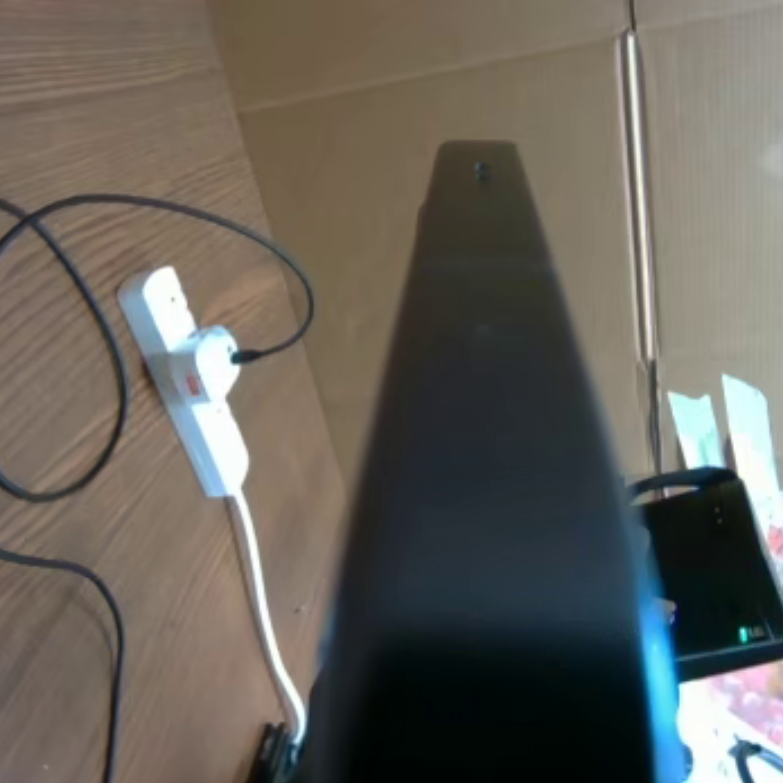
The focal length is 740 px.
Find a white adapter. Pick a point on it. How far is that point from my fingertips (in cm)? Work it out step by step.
Where the fingertips would meet: pixel (416, 667), depth ≈ 9.5 cm
White adapter: pixel (192, 368), depth ≈ 57.5 cm
Forward = object depth - fingertip depth = 57.5 - 9.5 = 48.0 cm
Right of the fingertips ≈ -18.0 cm
Down from the fingertips ≈ -6.5 cm
Distance = sqrt(forward^2 + right^2 + down^2) = sqrt(48.0^2 + (-18.0)^2 + (-6.5)^2) = 51.7 cm
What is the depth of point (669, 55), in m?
0.778
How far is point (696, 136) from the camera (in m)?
0.810
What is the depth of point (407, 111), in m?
0.830
